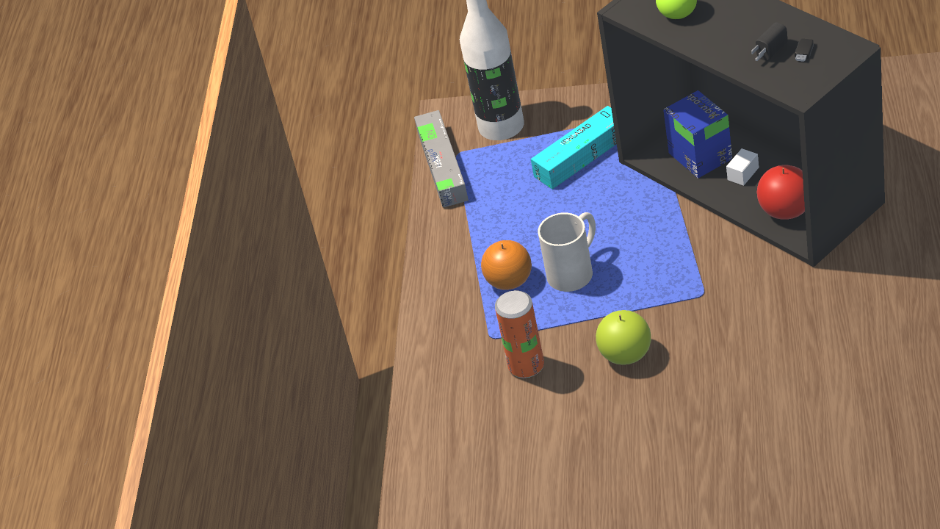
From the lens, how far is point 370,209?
14.156ft

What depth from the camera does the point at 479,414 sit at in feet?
9.61

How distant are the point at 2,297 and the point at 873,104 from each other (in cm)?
209.0

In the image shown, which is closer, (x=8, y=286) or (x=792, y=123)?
(x=792, y=123)

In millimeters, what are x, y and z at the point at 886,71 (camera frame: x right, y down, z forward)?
(668, -309, 3304)

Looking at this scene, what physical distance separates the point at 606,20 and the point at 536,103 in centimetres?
37.3

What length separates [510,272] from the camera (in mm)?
3045

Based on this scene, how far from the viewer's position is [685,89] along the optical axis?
3275 millimetres

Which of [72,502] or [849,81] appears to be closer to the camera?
[849,81]

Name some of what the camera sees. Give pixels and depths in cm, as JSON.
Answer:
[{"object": "can", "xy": [519, 333], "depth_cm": 289.4}, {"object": "mug", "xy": [567, 250], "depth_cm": 300.9}]

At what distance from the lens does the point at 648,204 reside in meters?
3.17

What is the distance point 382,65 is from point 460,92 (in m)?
0.22

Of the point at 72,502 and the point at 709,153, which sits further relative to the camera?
the point at 72,502

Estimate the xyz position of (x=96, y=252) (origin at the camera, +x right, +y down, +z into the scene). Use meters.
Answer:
(-0.790, -0.026, 4.359)

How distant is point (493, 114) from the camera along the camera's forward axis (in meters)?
3.30

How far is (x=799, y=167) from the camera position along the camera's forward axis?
316.3cm

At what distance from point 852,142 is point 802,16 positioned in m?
0.20

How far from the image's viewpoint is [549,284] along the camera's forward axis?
308.4 cm
